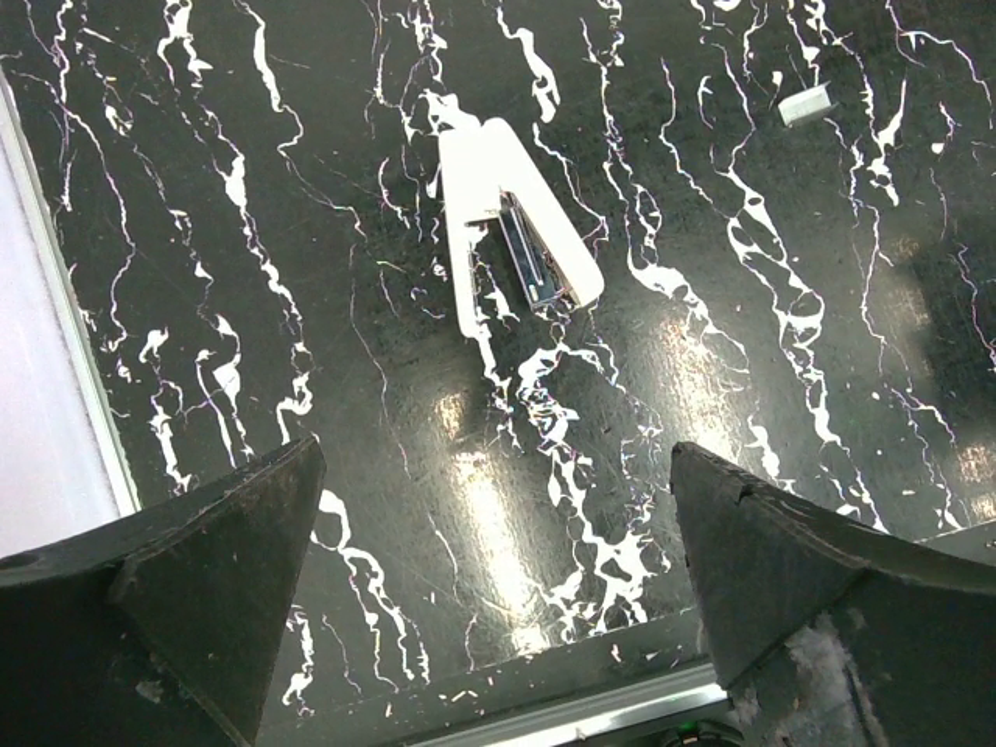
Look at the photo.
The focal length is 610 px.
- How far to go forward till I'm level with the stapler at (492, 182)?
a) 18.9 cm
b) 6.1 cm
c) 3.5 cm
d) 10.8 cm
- a) 18.9 cm
